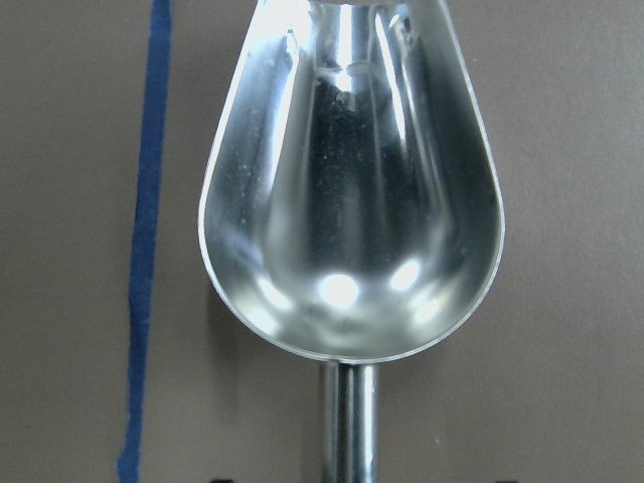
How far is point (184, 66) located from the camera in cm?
20.0

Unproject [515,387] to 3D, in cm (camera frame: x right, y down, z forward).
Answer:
(7.8, 6.0, 18.9)

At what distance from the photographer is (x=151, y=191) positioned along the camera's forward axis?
0.195 meters

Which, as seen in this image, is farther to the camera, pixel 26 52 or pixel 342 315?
pixel 26 52

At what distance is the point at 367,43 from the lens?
0.649 feet

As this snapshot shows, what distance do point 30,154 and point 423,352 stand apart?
0.184m

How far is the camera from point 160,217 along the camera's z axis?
0.637 ft

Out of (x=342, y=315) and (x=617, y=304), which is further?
(x=617, y=304)

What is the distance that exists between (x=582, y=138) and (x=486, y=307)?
8.4cm

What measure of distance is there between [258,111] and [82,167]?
79 millimetres

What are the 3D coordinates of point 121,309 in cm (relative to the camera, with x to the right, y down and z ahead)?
(-8.3, 2.8, 19.1)

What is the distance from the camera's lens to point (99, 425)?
7.35 inches

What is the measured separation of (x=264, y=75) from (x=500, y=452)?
181 mm

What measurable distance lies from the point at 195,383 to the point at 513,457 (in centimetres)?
13.1

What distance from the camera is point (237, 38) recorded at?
201 mm

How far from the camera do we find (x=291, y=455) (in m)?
0.186

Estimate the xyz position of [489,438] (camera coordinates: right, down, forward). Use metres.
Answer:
(0.067, 0.080, 0.187)

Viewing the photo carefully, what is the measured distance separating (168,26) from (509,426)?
0.724 feet

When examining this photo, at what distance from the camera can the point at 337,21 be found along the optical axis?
0.198m

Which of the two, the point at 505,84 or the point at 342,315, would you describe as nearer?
the point at 342,315

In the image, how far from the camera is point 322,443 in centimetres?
18.4
